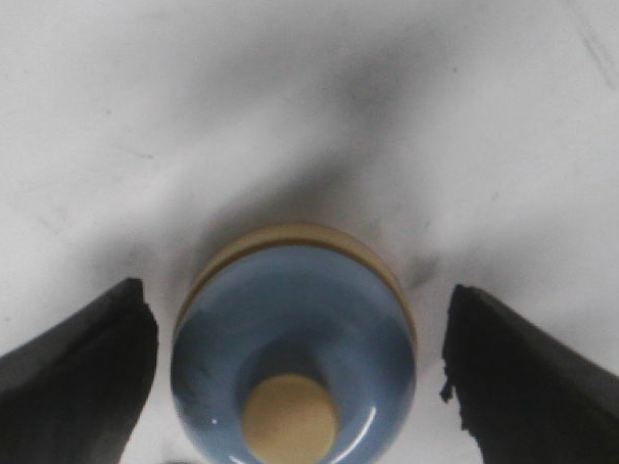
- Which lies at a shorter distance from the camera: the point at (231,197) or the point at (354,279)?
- The point at (354,279) is in front.
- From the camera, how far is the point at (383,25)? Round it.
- Its depth is about 13 cm.
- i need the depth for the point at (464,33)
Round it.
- It's roughly 13 cm from the lens.
